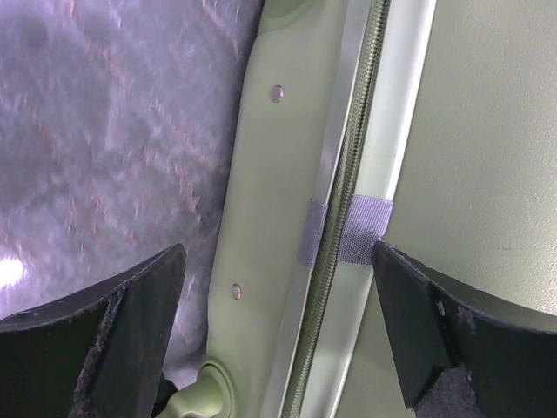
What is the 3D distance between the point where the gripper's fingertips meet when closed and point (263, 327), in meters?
0.056

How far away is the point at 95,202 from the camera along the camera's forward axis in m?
0.184

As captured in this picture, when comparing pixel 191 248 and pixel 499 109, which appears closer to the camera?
pixel 499 109

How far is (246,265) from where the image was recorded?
0.638 feet

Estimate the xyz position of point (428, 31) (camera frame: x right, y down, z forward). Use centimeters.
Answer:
(5.4, -6.7, 12.6)

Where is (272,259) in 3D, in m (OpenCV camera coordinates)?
(-0.006, 0.025, 0.178)

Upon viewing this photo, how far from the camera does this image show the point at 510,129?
0.384ft

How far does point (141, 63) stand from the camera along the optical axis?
7.19 inches

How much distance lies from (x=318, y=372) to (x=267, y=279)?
53mm

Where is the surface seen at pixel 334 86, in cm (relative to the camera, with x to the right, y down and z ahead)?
(2.1, -5.0, 13.8)

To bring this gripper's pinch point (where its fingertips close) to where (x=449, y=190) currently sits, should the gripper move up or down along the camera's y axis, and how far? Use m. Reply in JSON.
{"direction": "up", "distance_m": 0.026}

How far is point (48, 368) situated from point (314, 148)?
12.4 cm

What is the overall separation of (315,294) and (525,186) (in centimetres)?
8.7

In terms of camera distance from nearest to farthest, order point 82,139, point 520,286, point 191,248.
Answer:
point 520,286 → point 82,139 → point 191,248

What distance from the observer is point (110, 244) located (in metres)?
0.196

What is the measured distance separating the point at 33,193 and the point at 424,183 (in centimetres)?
17.8

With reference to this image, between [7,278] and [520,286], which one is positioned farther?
[7,278]

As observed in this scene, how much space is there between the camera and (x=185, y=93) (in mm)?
206

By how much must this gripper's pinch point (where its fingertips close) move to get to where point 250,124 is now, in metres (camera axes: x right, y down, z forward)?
(-0.017, -0.068, 0.047)

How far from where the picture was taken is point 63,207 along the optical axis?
174mm

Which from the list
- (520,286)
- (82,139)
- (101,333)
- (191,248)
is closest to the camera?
(101,333)

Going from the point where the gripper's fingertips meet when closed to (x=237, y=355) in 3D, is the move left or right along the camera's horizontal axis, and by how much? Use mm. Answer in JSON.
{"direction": "left", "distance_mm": 26}

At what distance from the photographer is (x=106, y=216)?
19.0cm

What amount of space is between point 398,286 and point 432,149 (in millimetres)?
53

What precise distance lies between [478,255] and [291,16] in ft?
0.464

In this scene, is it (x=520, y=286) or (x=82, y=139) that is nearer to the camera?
(x=520, y=286)

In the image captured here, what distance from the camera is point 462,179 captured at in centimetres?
12.4
